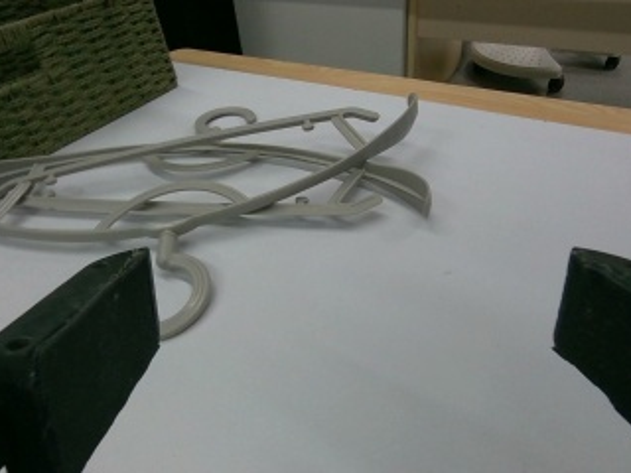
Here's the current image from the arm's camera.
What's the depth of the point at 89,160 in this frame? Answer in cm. About 40.7 centimetres.
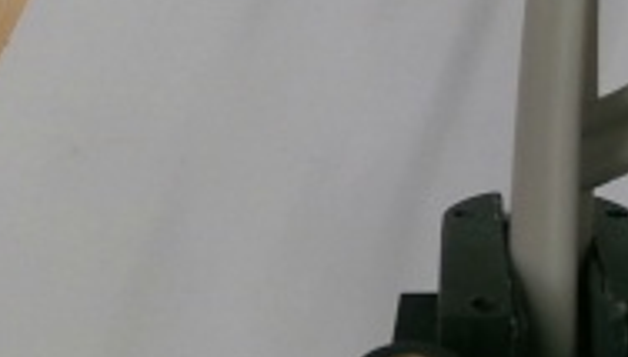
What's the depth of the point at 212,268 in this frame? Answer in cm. About 28.3 centimetres.
